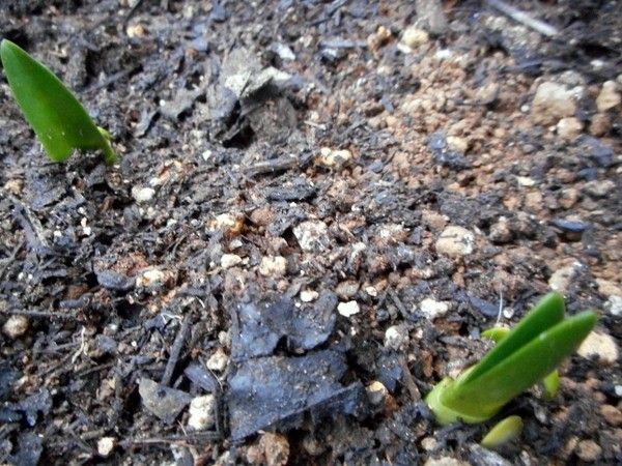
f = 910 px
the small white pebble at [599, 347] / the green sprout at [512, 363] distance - 3.3 cm
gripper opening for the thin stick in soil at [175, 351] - 0.2 cm
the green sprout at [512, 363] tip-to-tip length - 2.8 cm
